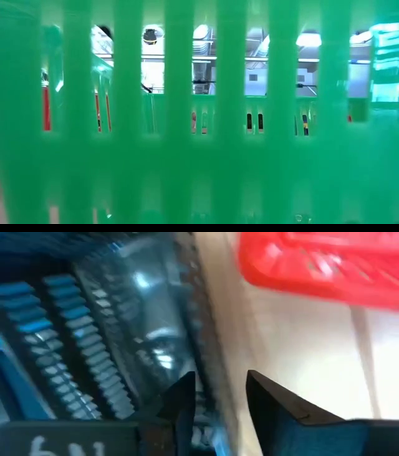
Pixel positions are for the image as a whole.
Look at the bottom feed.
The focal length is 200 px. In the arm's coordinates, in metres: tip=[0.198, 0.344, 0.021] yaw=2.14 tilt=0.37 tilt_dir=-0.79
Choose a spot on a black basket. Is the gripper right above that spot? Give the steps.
Black basket: at (112, 325)
Spot straight below the gripper: (232, 359)
Gap right in the image ≈ -0.085 m
Gap up in the image ≈ 0.015 m
Image right, in the arm's axes = (cos(yaw), sin(yaw)) = (cos(2.14), sin(2.14)) = (-0.539, 0.842)
Image up, in the arm's axes = (-sin(yaw), cos(yaw)) = (-0.842, -0.539)
Move = gap right · image right + gap up · image up = -0.085 · (-0.539, 0.842) + 0.015 · (-0.842, -0.539) = (0.033, -0.080) m
Target = tip + move = (0.198, 0.344) + (0.033, -0.080) = (0.231, 0.264) m
Distance to move = √(0.033² + (-0.080)²) = 0.087 m
Lined up (within 0.02 m)? 0.087 ≥ 0.02, so no
